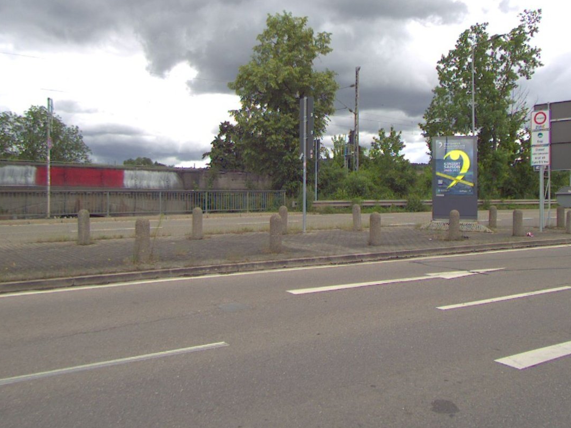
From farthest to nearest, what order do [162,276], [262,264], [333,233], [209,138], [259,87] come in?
[209,138], [259,87], [333,233], [262,264], [162,276]

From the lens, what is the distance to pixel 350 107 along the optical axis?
38837 millimetres

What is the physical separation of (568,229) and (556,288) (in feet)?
31.7

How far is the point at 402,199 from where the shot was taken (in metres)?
31.2

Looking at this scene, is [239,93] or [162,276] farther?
[239,93]

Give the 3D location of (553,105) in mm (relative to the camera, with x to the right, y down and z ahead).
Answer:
(9544, -3726, 18900)

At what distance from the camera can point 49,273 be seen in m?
7.51

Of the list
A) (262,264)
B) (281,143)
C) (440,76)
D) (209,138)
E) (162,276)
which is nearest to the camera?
(162,276)

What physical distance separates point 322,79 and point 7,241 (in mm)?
18047

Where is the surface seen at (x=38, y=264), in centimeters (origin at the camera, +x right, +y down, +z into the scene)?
(-407, 80, 853)

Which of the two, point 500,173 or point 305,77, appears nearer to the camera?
point 305,77

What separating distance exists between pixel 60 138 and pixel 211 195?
84.3 feet

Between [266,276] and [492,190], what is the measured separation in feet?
115

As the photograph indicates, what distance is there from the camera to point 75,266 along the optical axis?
334 inches

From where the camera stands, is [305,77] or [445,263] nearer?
[445,263]

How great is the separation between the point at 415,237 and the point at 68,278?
8.51 m

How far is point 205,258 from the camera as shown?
9251mm

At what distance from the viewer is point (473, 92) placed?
37.9 meters

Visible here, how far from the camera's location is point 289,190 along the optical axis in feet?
93.1

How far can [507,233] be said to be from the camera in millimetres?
14427

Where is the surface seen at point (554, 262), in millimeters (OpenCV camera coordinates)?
(5228, 894, 10505)

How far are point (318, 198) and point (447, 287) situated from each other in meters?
19.6

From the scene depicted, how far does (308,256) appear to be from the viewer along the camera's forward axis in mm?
9961
